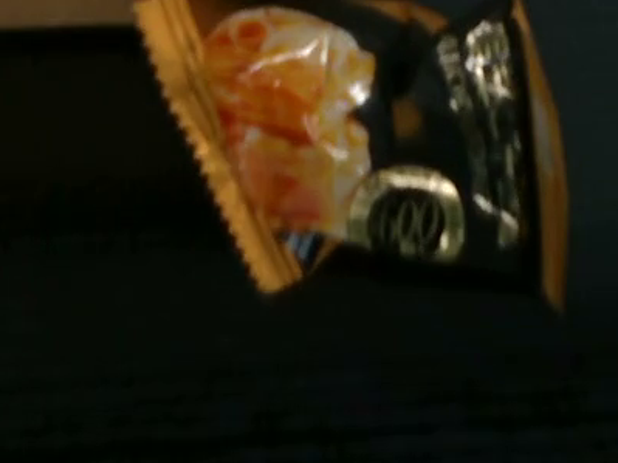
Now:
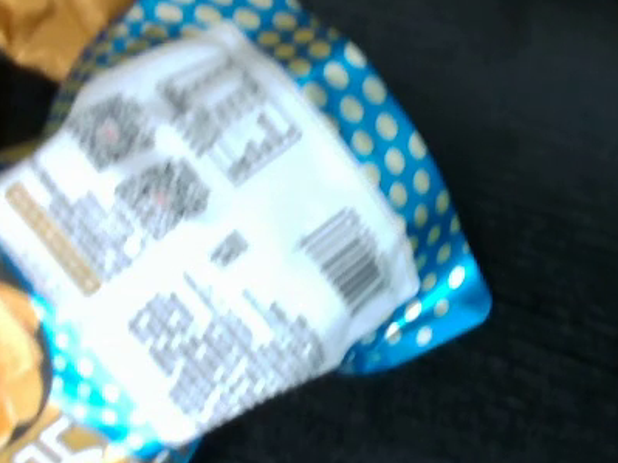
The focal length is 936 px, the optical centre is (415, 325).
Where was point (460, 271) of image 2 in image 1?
out of view
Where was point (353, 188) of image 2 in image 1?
out of view
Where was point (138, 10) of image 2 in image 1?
out of view
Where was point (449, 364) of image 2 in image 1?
out of view
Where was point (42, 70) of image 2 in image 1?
out of view
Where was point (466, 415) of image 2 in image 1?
out of view
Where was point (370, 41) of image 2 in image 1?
out of view
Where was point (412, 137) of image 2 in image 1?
out of view
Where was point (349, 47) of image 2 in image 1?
out of view
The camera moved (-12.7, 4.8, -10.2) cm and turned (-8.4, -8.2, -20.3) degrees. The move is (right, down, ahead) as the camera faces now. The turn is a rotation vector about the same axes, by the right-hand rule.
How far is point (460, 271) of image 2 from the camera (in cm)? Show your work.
Same point in image 1: out of view, so can't triangulate
Depth by eye ≈ 29.9 cm
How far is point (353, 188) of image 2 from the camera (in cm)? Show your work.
Same point in image 1: out of view, so can't triangulate
Depth by eye ≈ 26.3 cm
